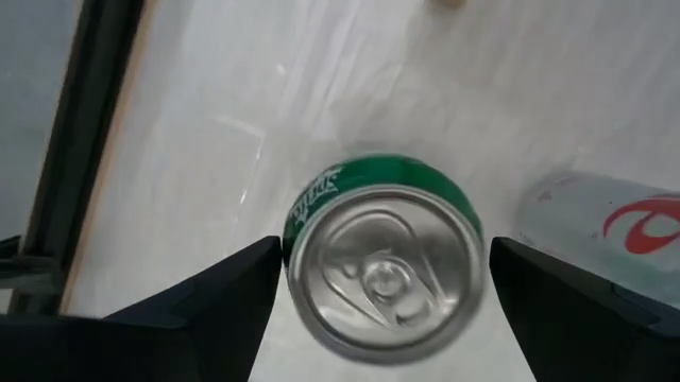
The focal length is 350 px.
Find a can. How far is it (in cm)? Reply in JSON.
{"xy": [384, 242], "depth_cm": 9.4}
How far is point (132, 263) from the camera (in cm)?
23.2
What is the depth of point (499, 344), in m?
0.212
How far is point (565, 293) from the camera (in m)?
0.071
